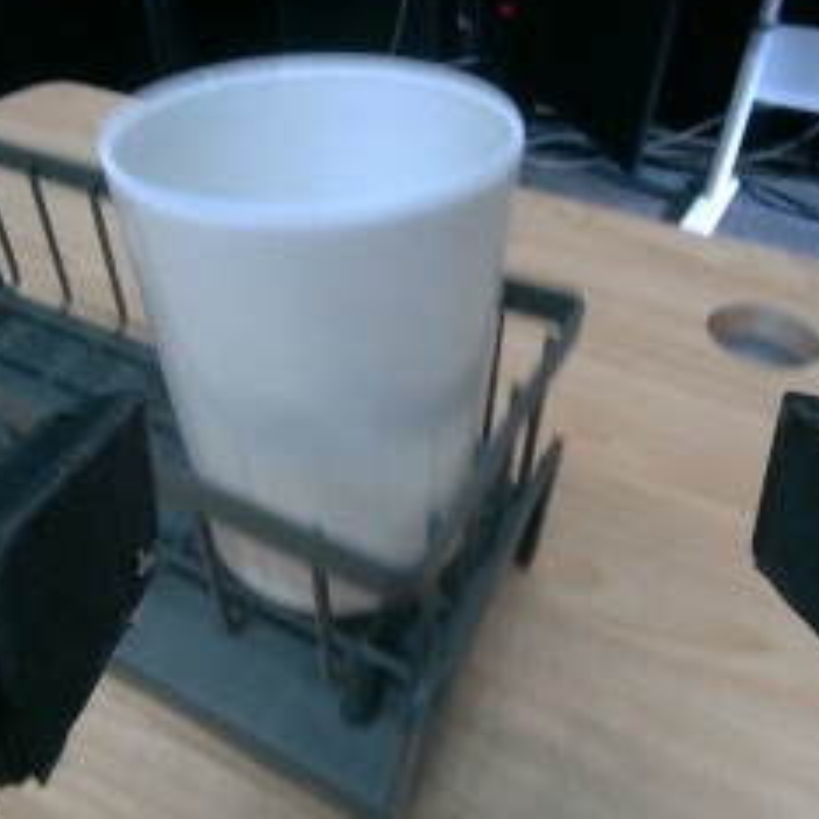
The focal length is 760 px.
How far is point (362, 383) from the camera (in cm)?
12.7
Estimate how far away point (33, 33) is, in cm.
124.1
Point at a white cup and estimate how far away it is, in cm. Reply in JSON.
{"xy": [313, 169], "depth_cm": 16.9}
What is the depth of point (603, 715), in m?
0.207
